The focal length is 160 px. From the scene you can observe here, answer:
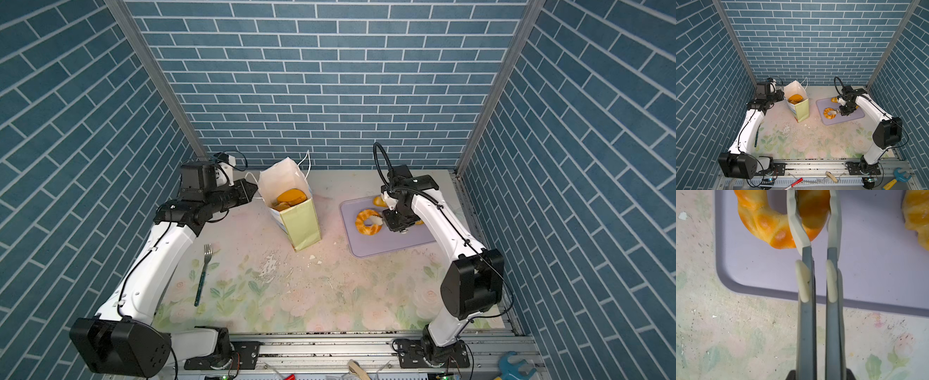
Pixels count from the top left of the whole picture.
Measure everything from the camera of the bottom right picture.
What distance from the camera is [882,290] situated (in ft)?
0.777

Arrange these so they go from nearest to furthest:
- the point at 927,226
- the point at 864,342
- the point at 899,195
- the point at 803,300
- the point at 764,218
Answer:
the point at 803,300 < the point at 764,218 < the point at 927,226 < the point at 899,195 < the point at 864,342

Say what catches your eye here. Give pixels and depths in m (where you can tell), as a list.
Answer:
- ring doughnut [762, 196]
- lavender tray [883, 272]: 0.230 m

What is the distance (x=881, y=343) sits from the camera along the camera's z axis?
26.1 centimetres

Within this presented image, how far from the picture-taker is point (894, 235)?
0.217 meters

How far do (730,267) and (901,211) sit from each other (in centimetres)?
24.6

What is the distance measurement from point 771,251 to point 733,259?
5.4 cm

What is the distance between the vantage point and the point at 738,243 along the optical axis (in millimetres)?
235

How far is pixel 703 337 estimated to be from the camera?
280mm

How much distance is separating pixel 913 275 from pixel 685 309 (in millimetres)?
345

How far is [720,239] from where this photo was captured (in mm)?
233

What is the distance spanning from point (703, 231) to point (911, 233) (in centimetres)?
28.4

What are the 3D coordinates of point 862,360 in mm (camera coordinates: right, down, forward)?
(102, 119, 271)

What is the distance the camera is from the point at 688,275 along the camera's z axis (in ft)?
0.843

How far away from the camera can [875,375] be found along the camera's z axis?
0.276m

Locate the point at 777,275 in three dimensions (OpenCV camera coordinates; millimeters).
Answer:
(-34, -12, 242)

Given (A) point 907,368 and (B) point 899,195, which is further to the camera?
(A) point 907,368

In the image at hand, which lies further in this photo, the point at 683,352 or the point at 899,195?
the point at 683,352
